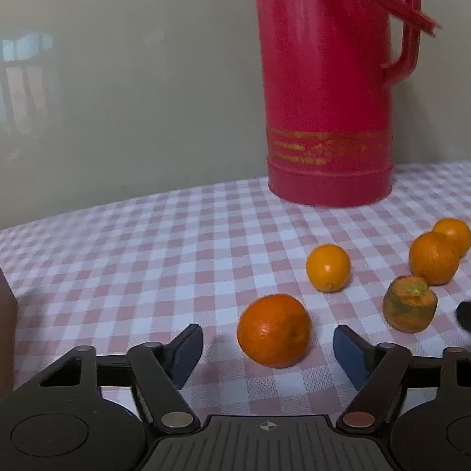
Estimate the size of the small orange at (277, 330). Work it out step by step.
True span ≈ 3.7 cm
Endpoints: (237, 328), (310, 332)
Span in the image = √((310 − 237)² + (332 − 328)²) = 73 px
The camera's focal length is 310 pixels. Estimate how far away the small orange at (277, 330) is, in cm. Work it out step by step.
Distance from the camera = focal length × true span ÷ span in the image = 310 × 3.7 ÷ 73 = 15.7 cm
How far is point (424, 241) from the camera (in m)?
0.198
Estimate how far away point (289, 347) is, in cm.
14.8
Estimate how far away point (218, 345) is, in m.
0.178
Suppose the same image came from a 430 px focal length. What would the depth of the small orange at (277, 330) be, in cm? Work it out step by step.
Distance from the camera = focal length × true span ÷ span in the image = 430 × 3.7 ÷ 73 = 21.8 cm
